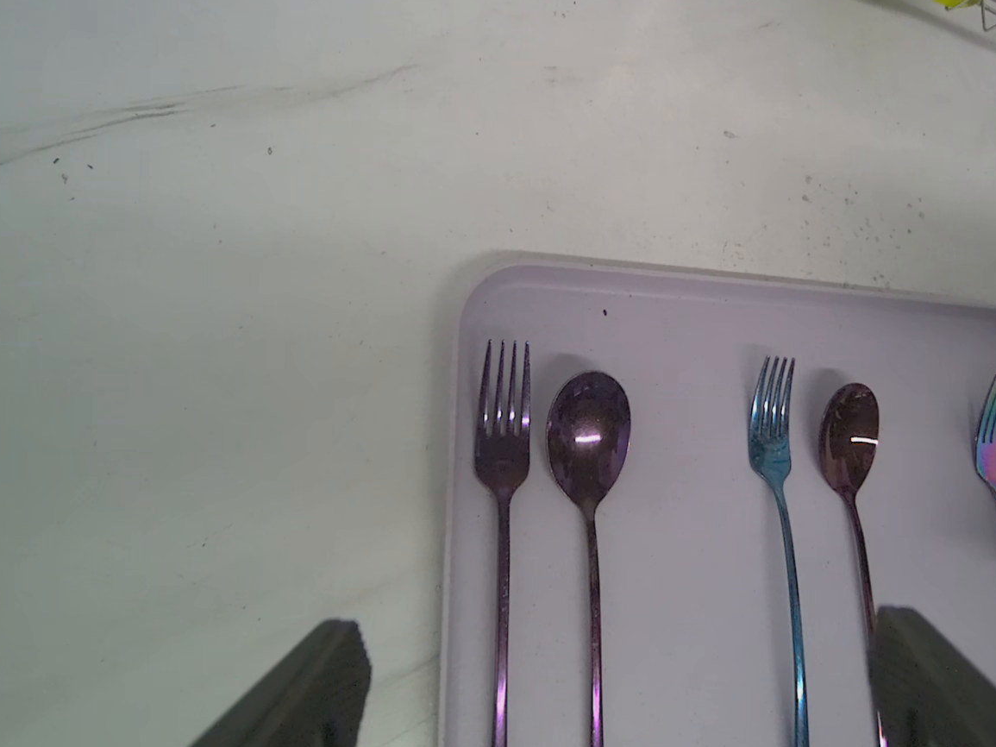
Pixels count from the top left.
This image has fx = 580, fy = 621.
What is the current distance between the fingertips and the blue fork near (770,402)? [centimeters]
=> About 22.9 cm from the blue fork near (770,402).
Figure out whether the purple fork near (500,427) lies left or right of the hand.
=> Looks like left.
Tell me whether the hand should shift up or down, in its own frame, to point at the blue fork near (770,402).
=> Go down.
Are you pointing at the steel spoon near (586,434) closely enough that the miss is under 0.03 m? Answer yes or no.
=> No.
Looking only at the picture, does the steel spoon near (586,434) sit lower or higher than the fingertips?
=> The steel spoon near (586,434) is higher in the picture.
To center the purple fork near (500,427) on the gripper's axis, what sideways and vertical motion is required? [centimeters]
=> Go 3.3 cm left and 6.9 cm down.
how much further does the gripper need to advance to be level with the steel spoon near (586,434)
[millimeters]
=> Estimated 137 mm.
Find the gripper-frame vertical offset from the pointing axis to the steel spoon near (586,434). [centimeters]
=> Go 7.2 cm down.
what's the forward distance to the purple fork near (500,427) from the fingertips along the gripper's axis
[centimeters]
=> Approximately 13.8 cm.
